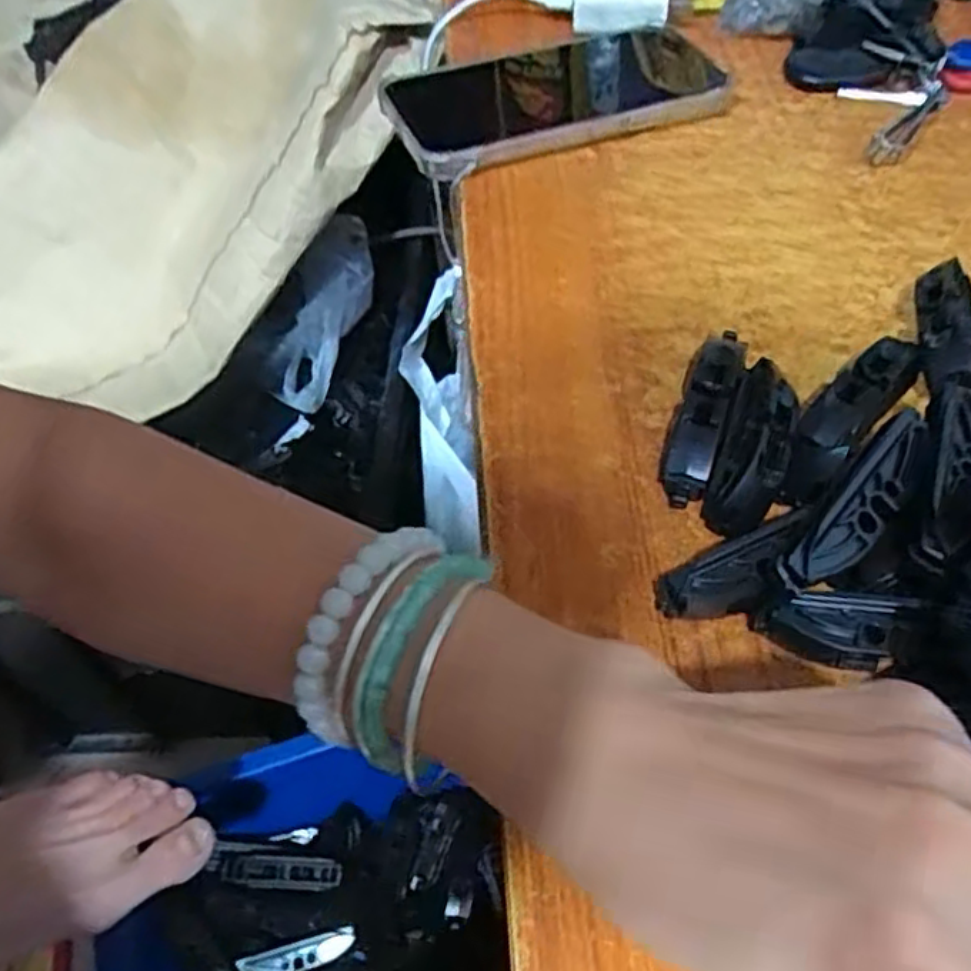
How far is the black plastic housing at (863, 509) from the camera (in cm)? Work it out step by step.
Opposite edges: (916, 410), (798, 588)
Actual span ≈ 6.4 cm
Span in the image = sqrt((916 - 798)^2 + (588 - 410)^2) = 214 px
Focal length ≈ 850 px
Distance from the camera = focal length * actual span / span in the image = 850 * 6.4 / 214 = 25.4 cm
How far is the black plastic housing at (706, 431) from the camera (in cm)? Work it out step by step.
Opposite edges: (727, 332), (672, 508)
Actual span ≈ 6.7 cm
Span in the image = sqrt((727 - 672)^2 + (508 - 332)^2) = 184 px
Distance from the camera = focal length * actual span / span in the image = 850 * 6.7 / 184 = 31.0 cm
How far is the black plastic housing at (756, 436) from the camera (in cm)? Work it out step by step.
Opposite edges: (773, 363), (724, 538)
Actual span ≈ 6.3 cm
Span in the image = sqrt((773 - 724)^2 + (538 - 363)^2) = 182 px
Distance from the camera = focal length * actual span / span in the image = 850 * 6.3 / 182 = 29.4 cm
